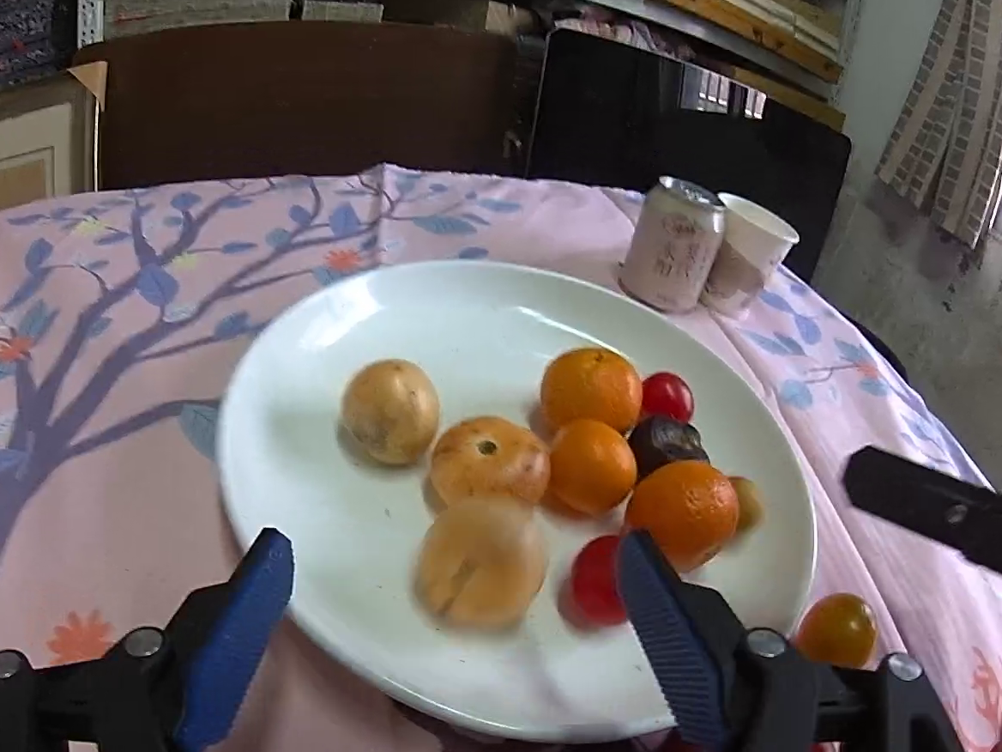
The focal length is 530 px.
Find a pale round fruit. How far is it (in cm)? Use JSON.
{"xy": [387, 400], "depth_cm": 19.8}
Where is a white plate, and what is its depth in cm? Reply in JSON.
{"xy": [483, 327], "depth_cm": 29.2}
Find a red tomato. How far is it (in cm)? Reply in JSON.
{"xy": [668, 397], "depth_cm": 24.5}
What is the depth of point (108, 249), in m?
0.32
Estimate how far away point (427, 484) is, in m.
0.21
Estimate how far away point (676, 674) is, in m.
0.08
